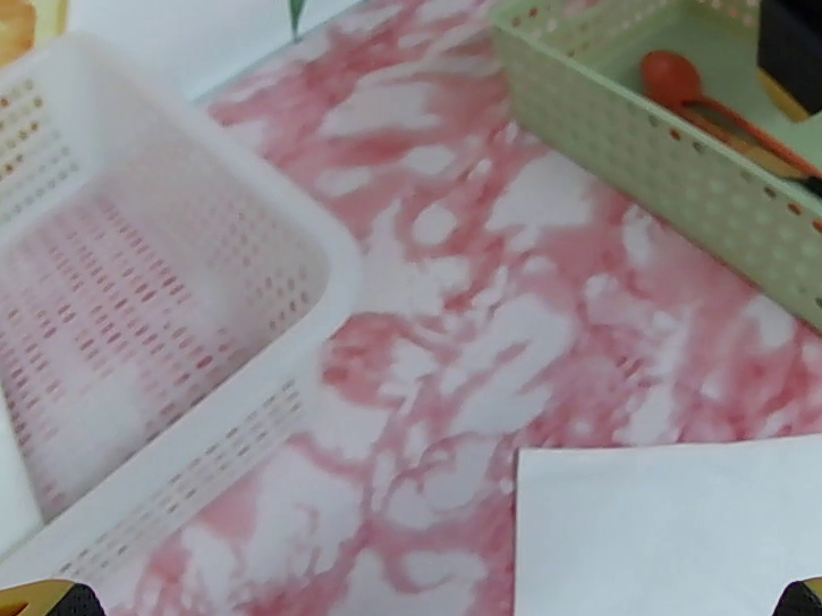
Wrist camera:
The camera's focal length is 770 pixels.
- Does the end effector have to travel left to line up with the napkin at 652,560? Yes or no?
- no
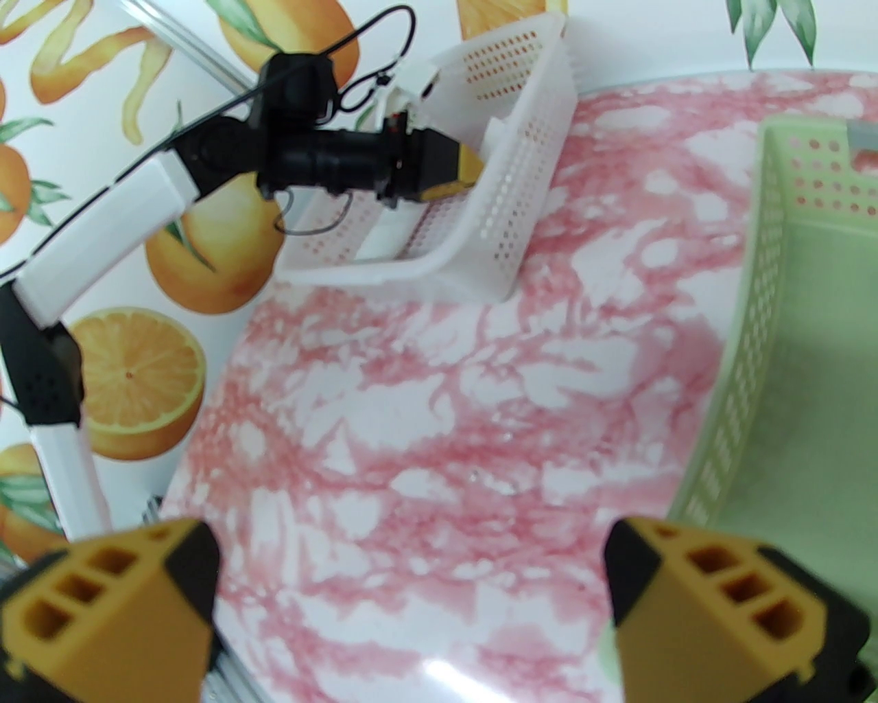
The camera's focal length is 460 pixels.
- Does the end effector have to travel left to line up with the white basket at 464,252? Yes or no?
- no
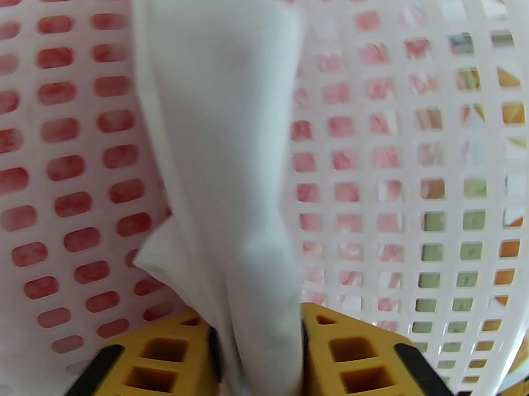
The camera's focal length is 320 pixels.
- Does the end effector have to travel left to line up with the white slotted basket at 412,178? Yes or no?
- no
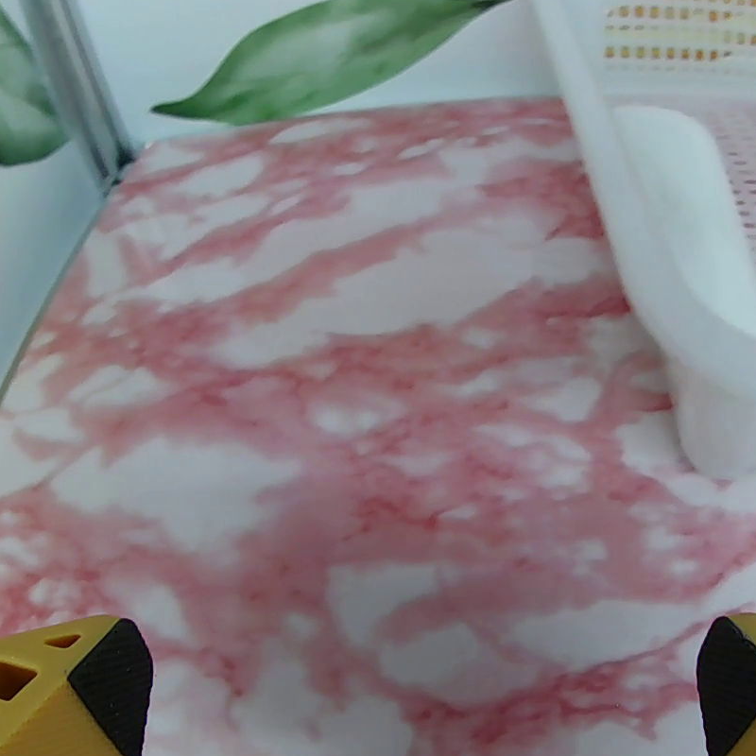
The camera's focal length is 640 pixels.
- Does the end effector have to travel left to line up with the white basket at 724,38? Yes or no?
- no
